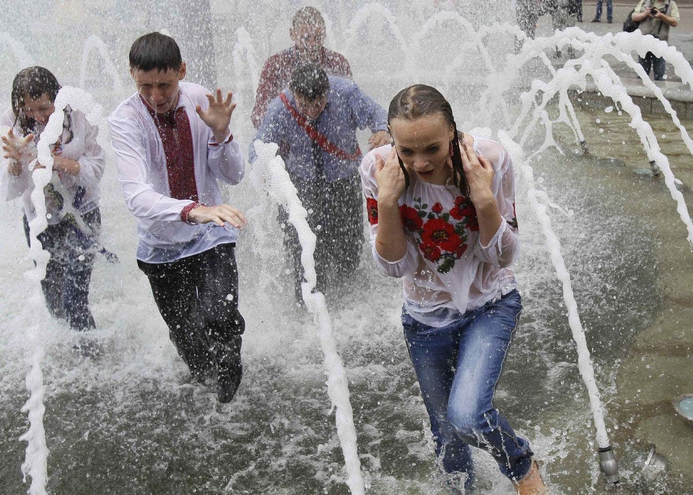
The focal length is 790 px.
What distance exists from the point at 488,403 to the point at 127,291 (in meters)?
3.44

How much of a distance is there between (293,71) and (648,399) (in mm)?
2707

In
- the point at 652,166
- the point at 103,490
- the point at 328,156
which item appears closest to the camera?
the point at 103,490

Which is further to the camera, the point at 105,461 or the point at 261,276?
the point at 261,276

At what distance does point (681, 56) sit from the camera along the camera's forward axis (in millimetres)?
4441

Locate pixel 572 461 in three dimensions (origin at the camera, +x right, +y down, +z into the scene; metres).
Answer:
(0.90, 0.85, 3.15)

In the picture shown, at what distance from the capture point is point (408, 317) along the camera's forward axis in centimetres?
266

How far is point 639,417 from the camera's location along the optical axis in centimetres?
341

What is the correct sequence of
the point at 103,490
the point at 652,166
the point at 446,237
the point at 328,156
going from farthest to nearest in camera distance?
the point at 652,166
the point at 328,156
the point at 103,490
the point at 446,237

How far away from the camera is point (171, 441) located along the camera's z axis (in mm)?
3514

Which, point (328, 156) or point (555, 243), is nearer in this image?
point (555, 243)

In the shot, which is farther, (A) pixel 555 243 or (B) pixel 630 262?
(B) pixel 630 262

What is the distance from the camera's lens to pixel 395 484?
3.12m

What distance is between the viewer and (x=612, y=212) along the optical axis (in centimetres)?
615

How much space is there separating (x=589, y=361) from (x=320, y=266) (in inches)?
86.7

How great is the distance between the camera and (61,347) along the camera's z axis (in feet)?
14.3

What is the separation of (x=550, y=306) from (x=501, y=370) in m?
2.25

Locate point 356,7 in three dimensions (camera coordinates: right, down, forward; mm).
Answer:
(163, -3877, 12742)

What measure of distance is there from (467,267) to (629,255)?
124 inches

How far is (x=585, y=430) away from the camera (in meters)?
3.36

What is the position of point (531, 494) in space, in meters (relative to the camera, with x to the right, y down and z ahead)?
(0.60, 0.80, 2.54)

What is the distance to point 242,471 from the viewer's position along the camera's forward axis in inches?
129

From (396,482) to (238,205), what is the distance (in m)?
3.51
